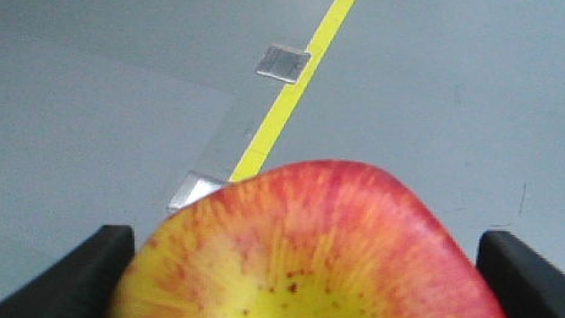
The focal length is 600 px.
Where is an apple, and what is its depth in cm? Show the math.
Position in the image: (303, 302)
Opposite edges: (113, 297), (494, 297)
Apparent size = 494 - 113 = 381 px
Real size ~ 6.6 cm
Depth = focal length * real size / apparent size = 600 * 6.6 / 381 = 10.4 cm
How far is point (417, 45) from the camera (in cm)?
161.8
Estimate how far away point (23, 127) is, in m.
1.521
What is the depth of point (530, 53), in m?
1.578
